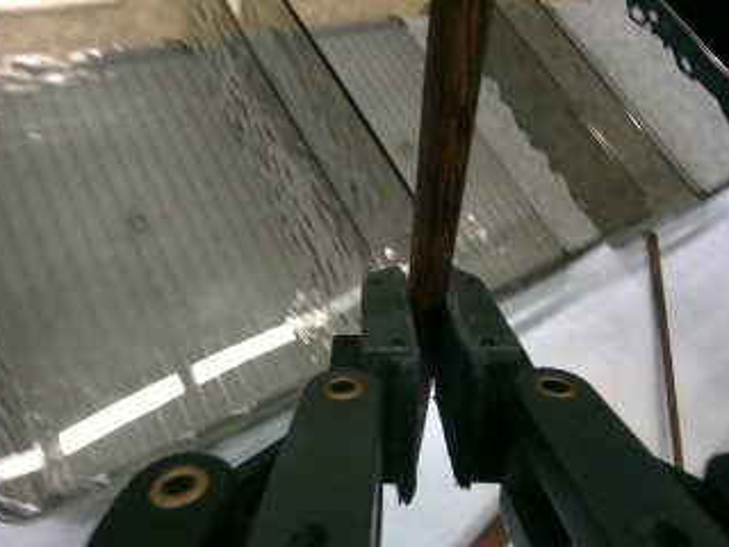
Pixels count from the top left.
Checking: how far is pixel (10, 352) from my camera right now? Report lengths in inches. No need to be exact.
approximately 9 inches
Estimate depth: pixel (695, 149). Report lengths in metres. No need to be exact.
approximately 0.43 metres
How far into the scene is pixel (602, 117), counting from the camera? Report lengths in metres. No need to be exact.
approximately 0.34 metres
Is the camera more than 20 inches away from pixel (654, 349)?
no
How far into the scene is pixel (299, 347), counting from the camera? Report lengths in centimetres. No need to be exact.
approximately 26 centimetres
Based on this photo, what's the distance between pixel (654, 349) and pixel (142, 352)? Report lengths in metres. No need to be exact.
approximately 0.33 metres
